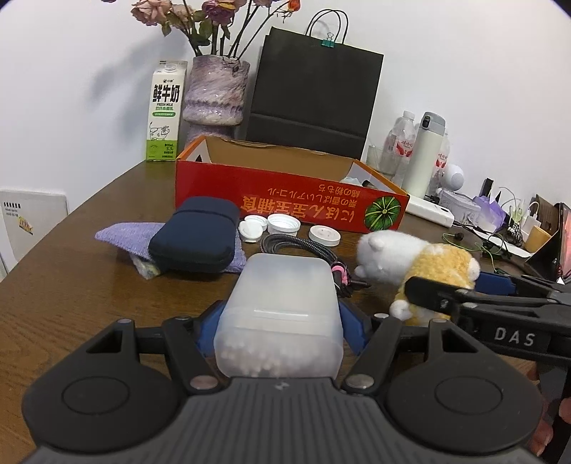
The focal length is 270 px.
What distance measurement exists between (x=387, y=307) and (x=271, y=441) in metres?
0.227

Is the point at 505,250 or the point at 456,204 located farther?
the point at 456,204

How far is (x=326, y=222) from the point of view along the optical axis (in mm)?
363

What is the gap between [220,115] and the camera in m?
0.485

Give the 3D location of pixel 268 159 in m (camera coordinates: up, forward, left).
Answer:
(0.162, 0.531, 0.030)

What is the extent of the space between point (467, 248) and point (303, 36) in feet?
1.792

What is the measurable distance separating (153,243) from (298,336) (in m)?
0.147

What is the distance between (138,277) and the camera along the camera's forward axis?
211 mm

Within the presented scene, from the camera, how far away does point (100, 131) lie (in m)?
0.569

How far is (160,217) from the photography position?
0.313 m

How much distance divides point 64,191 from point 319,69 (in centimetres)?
82.0

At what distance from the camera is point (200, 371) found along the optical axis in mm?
64

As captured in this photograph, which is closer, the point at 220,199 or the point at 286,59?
the point at 220,199

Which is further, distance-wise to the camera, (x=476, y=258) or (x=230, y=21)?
(x=476, y=258)

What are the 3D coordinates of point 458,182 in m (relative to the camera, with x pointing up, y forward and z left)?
(0.166, 0.649, -0.514)

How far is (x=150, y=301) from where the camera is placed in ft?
0.624

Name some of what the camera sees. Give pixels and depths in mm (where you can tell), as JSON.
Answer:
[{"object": "braided cable", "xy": [296, 246]}, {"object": "purple cloth", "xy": [121, 235], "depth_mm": 202}, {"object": "milk carton", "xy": [164, 110], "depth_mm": 485}, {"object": "open red cardboard box", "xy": [285, 200], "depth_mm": 336}, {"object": "dark blue case", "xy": [194, 235], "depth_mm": 215}, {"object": "vase", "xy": [214, 92], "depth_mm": 458}]

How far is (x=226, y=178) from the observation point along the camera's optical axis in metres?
0.311
